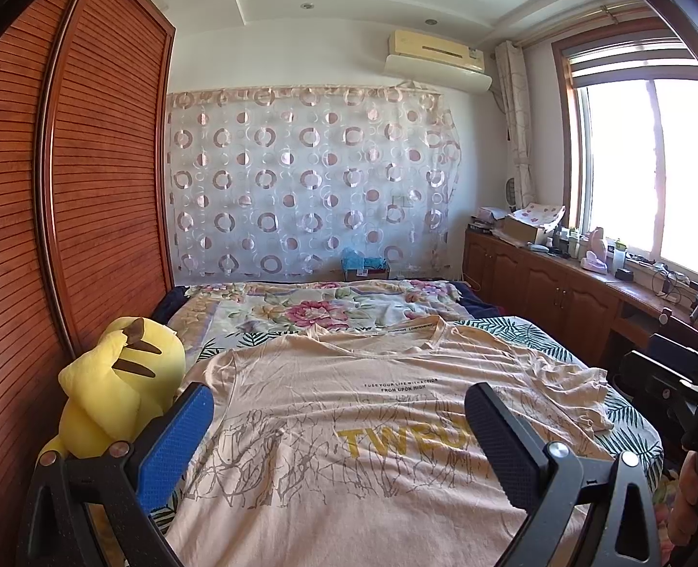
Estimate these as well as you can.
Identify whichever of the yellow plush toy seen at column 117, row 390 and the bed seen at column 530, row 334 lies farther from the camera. The bed.
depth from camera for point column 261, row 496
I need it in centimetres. 22.0 centimetres.
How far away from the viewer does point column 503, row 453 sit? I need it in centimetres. 7.2 centimetres.
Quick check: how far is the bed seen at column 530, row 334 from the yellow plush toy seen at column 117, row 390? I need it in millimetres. 799 millimetres.
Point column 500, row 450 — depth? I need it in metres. 0.074 metres.
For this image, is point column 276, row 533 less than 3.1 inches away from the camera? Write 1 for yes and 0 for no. 0
